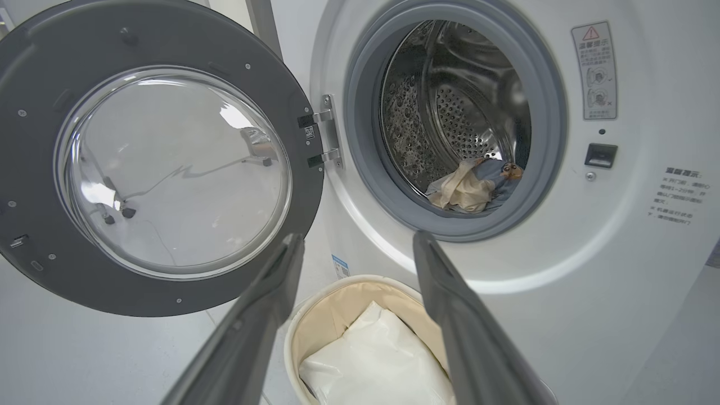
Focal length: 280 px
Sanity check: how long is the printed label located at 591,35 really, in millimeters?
86 millimeters
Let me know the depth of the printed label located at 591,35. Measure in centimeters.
23.2 centimeters
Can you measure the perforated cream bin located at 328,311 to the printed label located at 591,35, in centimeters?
57.3 centimeters
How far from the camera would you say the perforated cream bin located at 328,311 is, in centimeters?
57.4 centimeters
